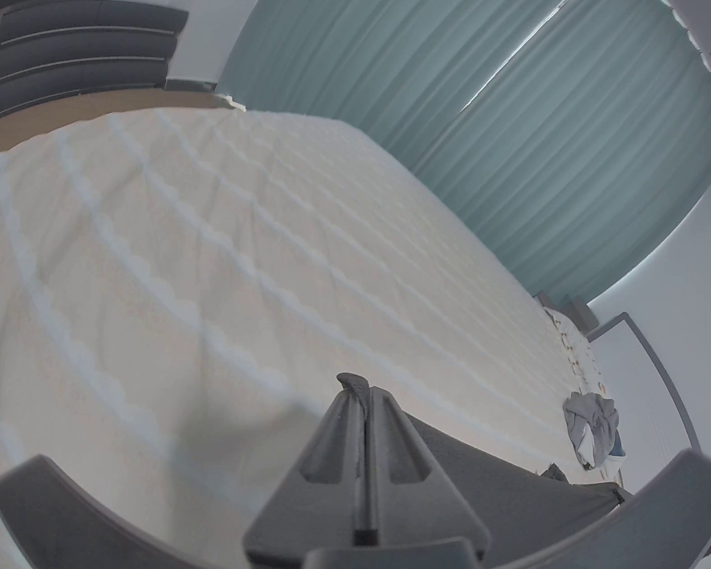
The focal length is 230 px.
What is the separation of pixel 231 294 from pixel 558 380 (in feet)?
3.124

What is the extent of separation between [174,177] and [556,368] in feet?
3.688

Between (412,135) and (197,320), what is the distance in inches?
57.52

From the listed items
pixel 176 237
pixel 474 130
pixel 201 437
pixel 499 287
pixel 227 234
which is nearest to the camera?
pixel 201 437

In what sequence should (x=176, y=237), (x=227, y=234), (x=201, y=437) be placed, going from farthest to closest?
(x=227, y=234)
(x=176, y=237)
(x=201, y=437)

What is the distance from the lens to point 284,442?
5.58 inches

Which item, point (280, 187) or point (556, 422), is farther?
point (556, 422)

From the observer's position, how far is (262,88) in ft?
4.283

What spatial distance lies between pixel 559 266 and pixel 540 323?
83.2 centimetres

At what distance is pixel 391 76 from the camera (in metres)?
1.052

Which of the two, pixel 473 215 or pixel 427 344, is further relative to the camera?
pixel 473 215

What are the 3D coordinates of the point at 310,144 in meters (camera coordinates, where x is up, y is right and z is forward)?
(0.330, -0.109, 0.496)

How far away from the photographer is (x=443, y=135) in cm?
115.1

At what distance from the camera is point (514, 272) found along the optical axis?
145.3cm

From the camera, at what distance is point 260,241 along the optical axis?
24.0cm

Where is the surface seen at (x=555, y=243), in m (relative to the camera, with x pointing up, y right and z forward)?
(0.265, 1.358, 1.262)

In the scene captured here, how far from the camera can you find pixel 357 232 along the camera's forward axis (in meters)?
0.370

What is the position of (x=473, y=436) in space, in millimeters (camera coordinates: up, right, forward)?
(-193, 145, 245)

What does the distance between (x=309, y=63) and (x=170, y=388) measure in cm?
180.4

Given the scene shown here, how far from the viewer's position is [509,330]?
0.549 metres

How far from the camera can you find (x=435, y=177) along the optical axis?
4.255 feet

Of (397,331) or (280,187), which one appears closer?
(397,331)

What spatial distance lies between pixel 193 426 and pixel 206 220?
0.188m
